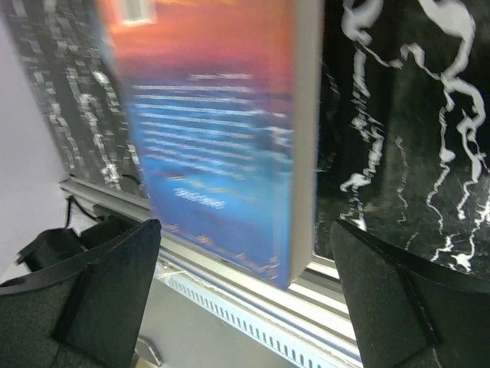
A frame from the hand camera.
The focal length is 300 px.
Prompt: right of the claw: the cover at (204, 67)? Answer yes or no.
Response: no

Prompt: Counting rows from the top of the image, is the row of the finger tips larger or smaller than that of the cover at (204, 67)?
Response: larger

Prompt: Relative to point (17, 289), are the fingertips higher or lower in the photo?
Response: higher

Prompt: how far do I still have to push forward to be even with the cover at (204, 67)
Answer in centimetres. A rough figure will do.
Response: 8 centimetres

